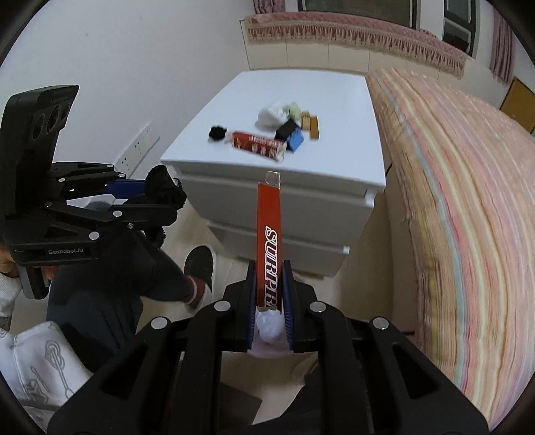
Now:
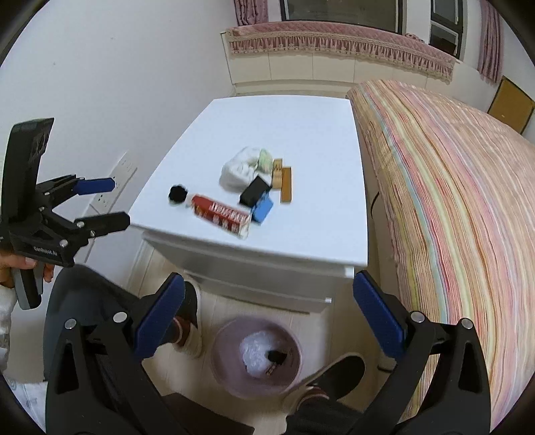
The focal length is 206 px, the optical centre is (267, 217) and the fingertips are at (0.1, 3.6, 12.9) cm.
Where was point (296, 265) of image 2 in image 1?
[322, 192]
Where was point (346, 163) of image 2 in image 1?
[363, 119]
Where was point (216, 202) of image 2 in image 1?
[254, 135]
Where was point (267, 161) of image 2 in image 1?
[297, 110]
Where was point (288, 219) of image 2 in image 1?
[317, 150]
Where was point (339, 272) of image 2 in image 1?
[361, 200]
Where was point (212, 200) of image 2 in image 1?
[250, 134]
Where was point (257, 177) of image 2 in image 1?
[290, 120]
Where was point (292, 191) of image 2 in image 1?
[319, 132]
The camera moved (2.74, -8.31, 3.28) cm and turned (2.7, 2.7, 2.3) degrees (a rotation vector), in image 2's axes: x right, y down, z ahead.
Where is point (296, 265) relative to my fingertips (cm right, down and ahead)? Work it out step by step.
Match in image 1: (322, 192)
Lens distortion: small
With the camera's turn undone = (322, 192) rotated by (-2.7, -2.7, -2.3) degrees = (311, 200)
Disparity in y = 200 - 265 = -65 px
Pixels from centre = 200 - 217 = -17 px
Depth = (focal length · move down - pixels from centre · move ahead) / disparity = (206 · (-8.31) - (-17) · 3.28) / (-65) = (-1711.86 - (-55.76)) / (-65) = -1656.1 / (-65) = 25.5 cm
Right of the camera = (x - centre x) · depth / focal length = (296 - 267) · 25.5 / 206 = 3.6 cm
Down from the camera = (y - centre y) · depth / focal length = (265 - 217) · 25.5 / 206 = 5.9 cm
From the fingertips = (right, down, depth) - fingertips = (3.6, 5.9, 25.5) - (0.1, 3.6, 12.9) = (3.5, 2.3, 12.6) cm
Between the fingers? no
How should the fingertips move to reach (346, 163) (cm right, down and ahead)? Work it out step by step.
Match in image 1: (363, 119)
Lens distortion: too large to triangulate
Depth by eye ≈ 27.5 cm
Right of the camera ≈ 11.4 cm
Down from the camera ≈ -7.8 cm
From the fingertips = (right, down, depth) - fingertips = (11.4, -7.8, 27.5) - (0.1, 3.6, 12.9) = (11.3, -11.4, 14.6) cm
Between the fingers? no
